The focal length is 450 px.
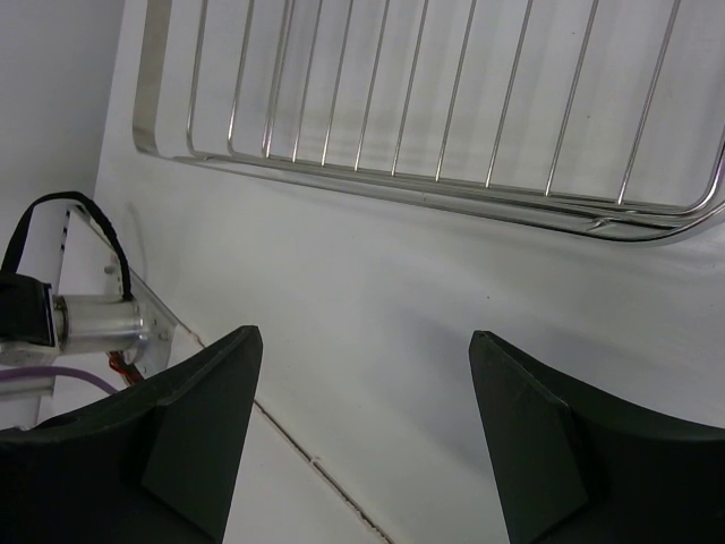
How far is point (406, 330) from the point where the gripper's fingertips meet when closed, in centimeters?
12.5

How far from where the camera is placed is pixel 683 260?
0.589ft

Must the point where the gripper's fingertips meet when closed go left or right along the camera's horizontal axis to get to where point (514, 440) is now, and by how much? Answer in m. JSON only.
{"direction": "right", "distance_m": 0.037}

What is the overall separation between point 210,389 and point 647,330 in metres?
0.176

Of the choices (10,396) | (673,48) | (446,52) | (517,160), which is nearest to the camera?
(673,48)

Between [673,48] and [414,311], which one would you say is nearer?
[673,48]

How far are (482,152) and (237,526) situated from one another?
35.9 cm

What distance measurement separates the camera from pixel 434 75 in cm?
26.2

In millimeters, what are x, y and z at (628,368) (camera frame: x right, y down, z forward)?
(112, 40, 191)

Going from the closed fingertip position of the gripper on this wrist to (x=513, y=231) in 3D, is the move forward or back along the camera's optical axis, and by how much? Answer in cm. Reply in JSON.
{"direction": "forward", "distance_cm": 7.9}

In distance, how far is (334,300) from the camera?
0.313 meters

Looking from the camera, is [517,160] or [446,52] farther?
[446,52]

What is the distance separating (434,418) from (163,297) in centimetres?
36.3

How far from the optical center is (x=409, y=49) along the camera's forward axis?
27.4cm

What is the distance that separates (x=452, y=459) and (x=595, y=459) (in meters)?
0.193

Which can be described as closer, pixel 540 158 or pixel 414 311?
pixel 540 158

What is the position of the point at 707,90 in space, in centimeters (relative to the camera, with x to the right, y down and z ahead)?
(13.4, -7.5, 17.6)

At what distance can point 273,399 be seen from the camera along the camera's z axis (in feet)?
1.165

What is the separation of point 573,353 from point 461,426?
0.075 meters

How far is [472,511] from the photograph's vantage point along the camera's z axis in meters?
0.238

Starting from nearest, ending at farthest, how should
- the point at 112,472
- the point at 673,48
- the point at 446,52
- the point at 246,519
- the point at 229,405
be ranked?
the point at 112,472 → the point at 229,405 → the point at 673,48 → the point at 446,52 → the point at 246,519

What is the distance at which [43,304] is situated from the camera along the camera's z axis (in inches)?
17.12

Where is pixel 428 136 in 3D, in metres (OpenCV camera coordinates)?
(0.034, -0.083, 0.263)

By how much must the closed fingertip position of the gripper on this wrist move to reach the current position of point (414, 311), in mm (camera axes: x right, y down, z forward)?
(29, -1, 119)

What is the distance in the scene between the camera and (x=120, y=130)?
59.3 centimetres

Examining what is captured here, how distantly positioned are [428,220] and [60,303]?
1.344 ft

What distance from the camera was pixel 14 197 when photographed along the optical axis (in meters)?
0.683
